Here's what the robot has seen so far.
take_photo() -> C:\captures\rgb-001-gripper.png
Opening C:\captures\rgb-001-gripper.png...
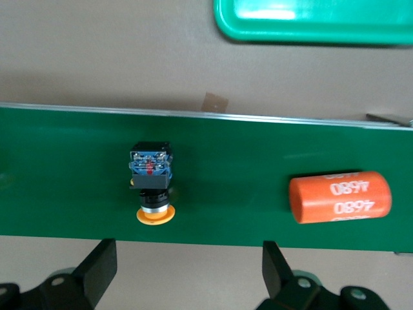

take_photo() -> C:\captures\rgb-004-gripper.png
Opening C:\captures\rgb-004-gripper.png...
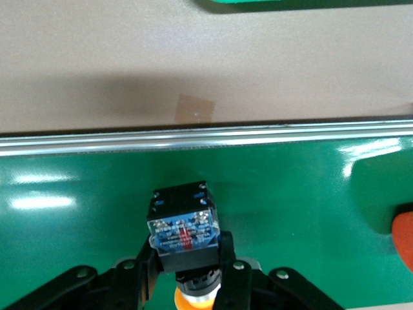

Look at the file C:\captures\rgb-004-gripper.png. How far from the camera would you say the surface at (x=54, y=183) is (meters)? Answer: Roughly 0.181 meters.
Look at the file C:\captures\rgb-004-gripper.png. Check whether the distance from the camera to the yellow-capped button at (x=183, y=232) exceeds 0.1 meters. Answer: yes
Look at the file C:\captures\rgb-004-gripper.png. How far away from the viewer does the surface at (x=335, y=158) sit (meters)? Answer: Roughly 0.194 meters.
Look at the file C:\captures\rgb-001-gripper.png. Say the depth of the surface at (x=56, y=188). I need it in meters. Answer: I'd estimate 0.261 meters.
